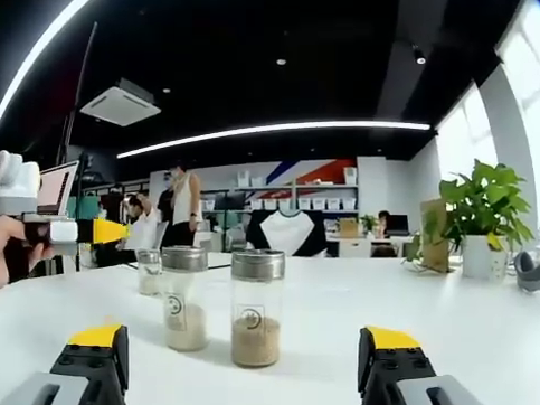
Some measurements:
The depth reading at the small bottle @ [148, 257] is 45.1cm.
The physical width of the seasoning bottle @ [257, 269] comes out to 4.8cm.
